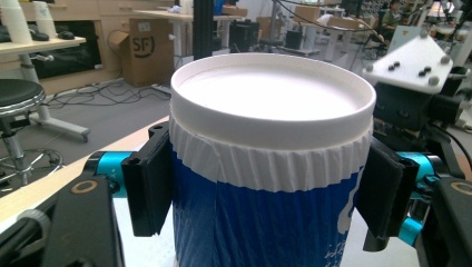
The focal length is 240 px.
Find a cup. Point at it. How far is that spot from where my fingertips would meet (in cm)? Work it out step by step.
Where the fingertips would meet: at (256, 149), depth ≈ 11.4 cm
Cup: at (271, 125), depth ≈ 5.7 cm
Forward = object depth − fingertip depth = 5.7 − 11.4 = -5.7 cm
Right of the fingertips ≈ -0.1 cm
Down from the fingertips ≈ -0.9 cm
Straight-line distance = √(forward² + right² + down²) = √((-5.7)² + (-0.1)² + (-0.9)²) = 5.8 cm
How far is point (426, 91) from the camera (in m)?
0.158
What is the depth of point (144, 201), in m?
0.076
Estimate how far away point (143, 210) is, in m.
0.076
